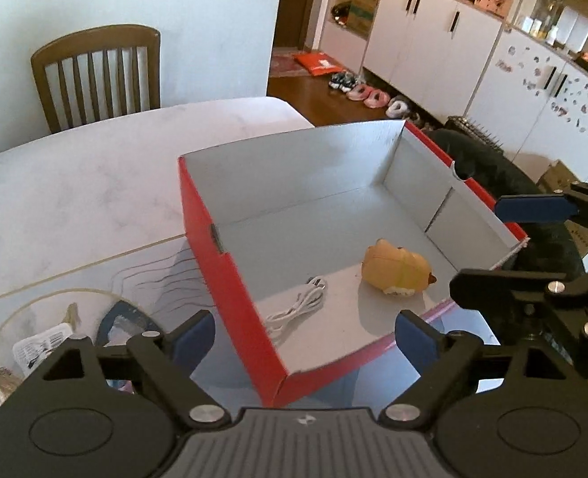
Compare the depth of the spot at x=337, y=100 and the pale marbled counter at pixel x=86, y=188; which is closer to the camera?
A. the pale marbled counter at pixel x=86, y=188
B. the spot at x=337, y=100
A

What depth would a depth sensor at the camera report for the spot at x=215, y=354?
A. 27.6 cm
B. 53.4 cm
A

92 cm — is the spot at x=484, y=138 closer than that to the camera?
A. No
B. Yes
A

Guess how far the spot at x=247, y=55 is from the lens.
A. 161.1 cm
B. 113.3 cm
B

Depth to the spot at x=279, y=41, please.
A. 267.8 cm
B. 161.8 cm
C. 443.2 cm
A

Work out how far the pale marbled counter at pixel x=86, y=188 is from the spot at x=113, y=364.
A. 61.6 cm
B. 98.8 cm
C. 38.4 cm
C

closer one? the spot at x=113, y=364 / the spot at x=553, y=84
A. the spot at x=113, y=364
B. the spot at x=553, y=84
A

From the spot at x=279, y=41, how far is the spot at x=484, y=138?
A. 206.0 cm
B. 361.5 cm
A

